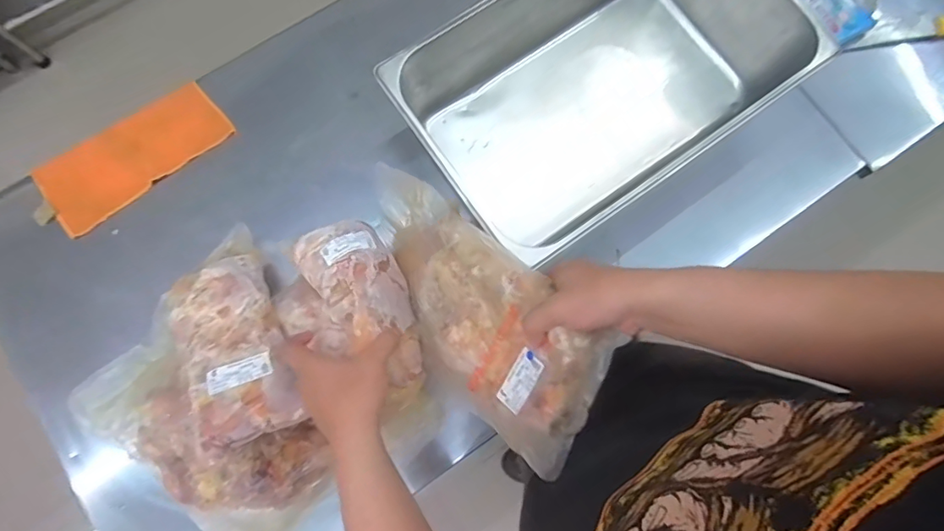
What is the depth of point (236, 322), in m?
0.602
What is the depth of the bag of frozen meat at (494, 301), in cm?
56.5
